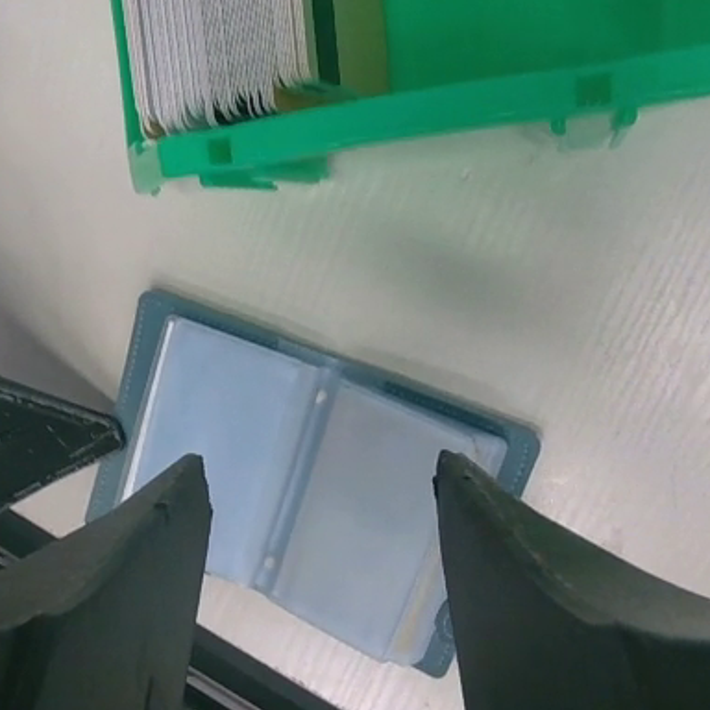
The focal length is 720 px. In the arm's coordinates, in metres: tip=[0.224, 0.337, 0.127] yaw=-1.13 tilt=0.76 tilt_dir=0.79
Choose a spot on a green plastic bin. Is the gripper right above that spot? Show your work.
Green plastic bin: at (476, 100)
Going straight down, the gripper lands at: (426, 376)
Error right in the picture ~ 0.024 m
Error up in the picture ~ 0.077 m
Picture right, in the arm's axes = (cos(yaw), sin(yaw)) = (cos(-1.13), sin(-1.13)) = (0.427, -0.904)
Picture up, in the arm's axes = (-sin(yaw), cos(yaw)) = (0.904, 0.427)
Move = error right * picture right + error up * picture up = 0.024 * (0.427, -0.904) + 0.077 * (0.904, 0.427) = (0.080, 0.011) m
New position = tip + move = (0.224, 0.337) + (0.080, 0.011) = (0.304, 0.348) m
Length of the move = sqrt(0.080**2 + 0.011**2) = 0.081 m
Lined up (within 0.02 m)? 0.081 >= 0.02, so no
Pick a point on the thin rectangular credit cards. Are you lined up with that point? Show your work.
Thin rectangular credit cards: at (220, 23)
Going straight down, the gripper lands at: (426, 376)
Error right in the picture ~ -0.048 m
Error up in the picture ~ 0.106 m
Picture right, in the arm's axes = (cos(yaw), sin(yaw)) = (cos(-1.13), sin(-1.13)) = (0.427, -0.904)
Picture up, in the arm's axes = (-sin(yaw), cos(yaw)) = (0.904, 0.427)
Move = error right * picture right + error up * picture up = -0.048 * (0.427, -0.904) + 0.106 * (0.904, 0.427) = (0.075, 0.089) m
New position = tip + move = (0.224, 0.337) + (0.075, 0.089) = (0.299, 0.426) m
Length of the move = sqrt(0.075**2 + 0.089**2) = 0.116 m
Lined up (within 0.02 m)? 0.116 >= 0.02, so no
